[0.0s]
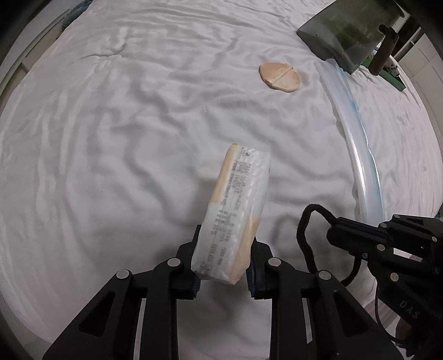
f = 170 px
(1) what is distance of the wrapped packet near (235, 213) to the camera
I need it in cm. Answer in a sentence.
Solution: Relative to the camera, the wrapped packet near (235, 213) sits at a depth of 7.3 cm.
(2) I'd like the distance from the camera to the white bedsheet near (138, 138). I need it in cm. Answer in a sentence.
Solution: From where the picture was taken, the white bedsheet near (138, 138) is about 13.7 cm away.
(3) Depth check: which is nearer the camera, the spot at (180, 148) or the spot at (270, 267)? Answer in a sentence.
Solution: When the spot at (180, 148) and the spot at (270, 267) are compared by distance to the camera, the closer is the spot at (270, 267).
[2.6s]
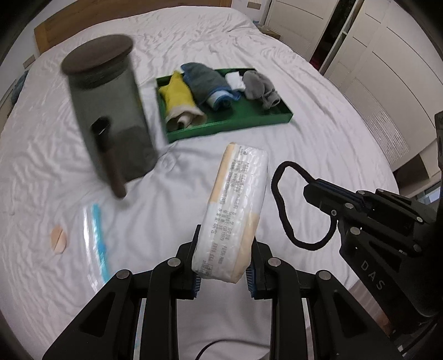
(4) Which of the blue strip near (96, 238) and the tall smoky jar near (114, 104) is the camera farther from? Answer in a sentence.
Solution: When the blue strip near (96, 238) and the tall smoky jar near (114, 104) are compared by camera distance, the farther is the blue strip.
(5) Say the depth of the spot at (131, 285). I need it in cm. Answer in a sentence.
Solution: The depth of the spot at (131, 285) is 6.1 cm.
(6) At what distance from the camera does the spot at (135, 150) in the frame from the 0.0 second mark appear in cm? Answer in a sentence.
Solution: The scene depth at the spot at (135, 150) in the frame from the 0.0 second mark is 13.4 cm.
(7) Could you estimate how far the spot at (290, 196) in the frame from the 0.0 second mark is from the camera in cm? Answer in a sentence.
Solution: The camera is separated from the spot at (290, 196) in the frame from the 0.0 second mark by 14.2 cm.
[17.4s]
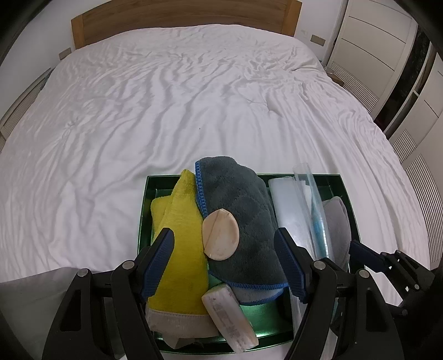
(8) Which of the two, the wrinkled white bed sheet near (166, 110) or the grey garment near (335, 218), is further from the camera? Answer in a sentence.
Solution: Between the wrinkled white bed sheet near (166, 110) and the grey garment near (335, 218), the greater distance from the camera belongs to the wrinkled white bed sheet.
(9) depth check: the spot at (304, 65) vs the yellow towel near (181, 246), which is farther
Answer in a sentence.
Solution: When the spot at (304, 65) and the yellow towel near (181, 246) are compared by camera distance, the farther is the spot at (304, 65).
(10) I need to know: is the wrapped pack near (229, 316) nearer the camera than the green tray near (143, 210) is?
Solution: yes
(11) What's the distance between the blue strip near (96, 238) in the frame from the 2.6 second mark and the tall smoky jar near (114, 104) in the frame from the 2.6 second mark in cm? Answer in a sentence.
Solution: The straight-line distance between the blue strip near (96, 238) in the frame from the 2.6 second mark and the tall smoky jar near (114, 104) in the frame from the 2.6 second mark is 21.5 cm.
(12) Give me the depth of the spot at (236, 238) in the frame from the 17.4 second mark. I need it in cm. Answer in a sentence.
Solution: In camera coordinates, the spot at (236, 238) in the frame from the 17.4 second mark has a depth of 15.2 cm.
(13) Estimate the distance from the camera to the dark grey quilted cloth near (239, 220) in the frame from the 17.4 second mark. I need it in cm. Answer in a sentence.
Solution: The photo places the dark grey quilted cloth near (239, 220) in the frame from the 17.4 second mark at a depth of 16.0 cm.
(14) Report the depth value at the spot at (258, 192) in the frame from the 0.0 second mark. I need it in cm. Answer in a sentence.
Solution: The spot at (258, 192) in the frame from the 0.0 second mark is at a depth of 7.7 cm.
